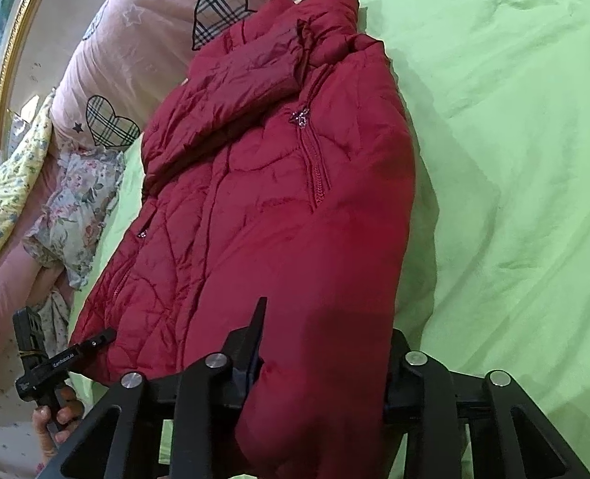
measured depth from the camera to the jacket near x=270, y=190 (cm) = 23.0
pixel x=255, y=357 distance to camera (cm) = 8.3
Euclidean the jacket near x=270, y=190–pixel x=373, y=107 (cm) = 10.5
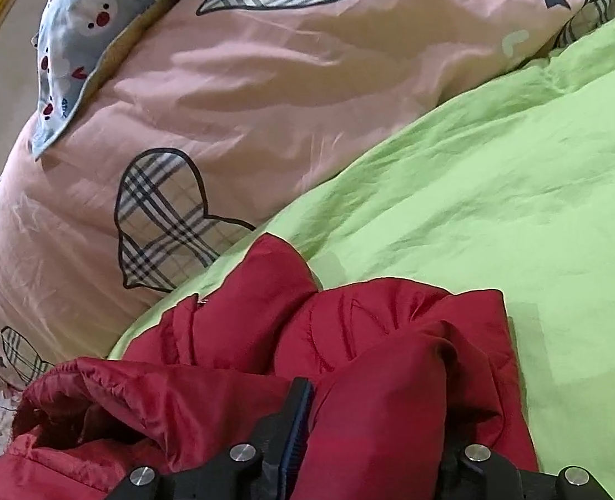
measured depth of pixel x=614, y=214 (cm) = 15.2
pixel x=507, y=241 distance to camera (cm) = 20.3
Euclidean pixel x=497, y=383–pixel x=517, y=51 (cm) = 32.3
